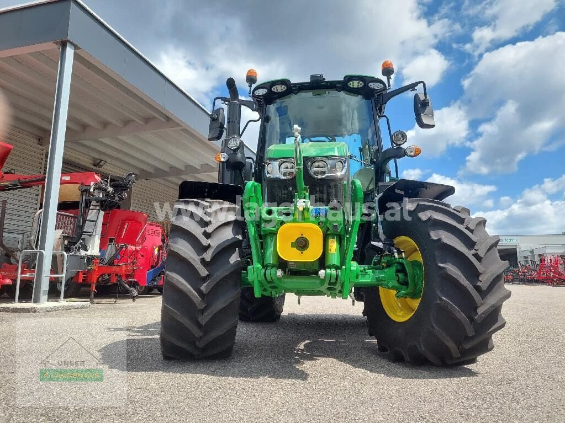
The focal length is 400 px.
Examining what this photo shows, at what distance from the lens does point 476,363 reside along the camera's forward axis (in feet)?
10.6

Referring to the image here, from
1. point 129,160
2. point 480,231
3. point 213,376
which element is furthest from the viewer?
point 129,160

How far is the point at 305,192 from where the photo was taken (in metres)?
3.29

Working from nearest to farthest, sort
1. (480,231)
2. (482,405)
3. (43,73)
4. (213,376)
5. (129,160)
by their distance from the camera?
(482,405), (213,376), (480,231), (43,73), (129,160)

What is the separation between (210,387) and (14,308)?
589 centimetres

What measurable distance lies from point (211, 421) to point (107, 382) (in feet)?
3.09

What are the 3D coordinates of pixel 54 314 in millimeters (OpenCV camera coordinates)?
(-3654, 1654, 6455)

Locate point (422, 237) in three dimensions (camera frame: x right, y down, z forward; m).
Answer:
(1.09, 0.20, 3.15)

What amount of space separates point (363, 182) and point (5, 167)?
510 inches

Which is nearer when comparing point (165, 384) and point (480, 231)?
point (165, 384)

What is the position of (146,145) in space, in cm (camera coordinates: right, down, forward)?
(-504, -243, 1490)

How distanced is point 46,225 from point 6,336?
144 inches

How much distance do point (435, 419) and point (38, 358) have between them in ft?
9.74

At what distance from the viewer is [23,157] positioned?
1326 cm

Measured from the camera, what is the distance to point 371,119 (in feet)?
15.3

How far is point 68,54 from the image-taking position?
800cm

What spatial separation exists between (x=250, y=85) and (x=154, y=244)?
7.41 meters

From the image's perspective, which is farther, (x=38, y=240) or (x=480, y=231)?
(x=38, y=240)

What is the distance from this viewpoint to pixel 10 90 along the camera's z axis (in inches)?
431

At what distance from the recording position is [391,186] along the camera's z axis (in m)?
3.64

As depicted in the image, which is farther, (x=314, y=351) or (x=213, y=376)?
(x=314, y=351)

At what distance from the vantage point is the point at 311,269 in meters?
3.04

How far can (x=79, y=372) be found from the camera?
274cm
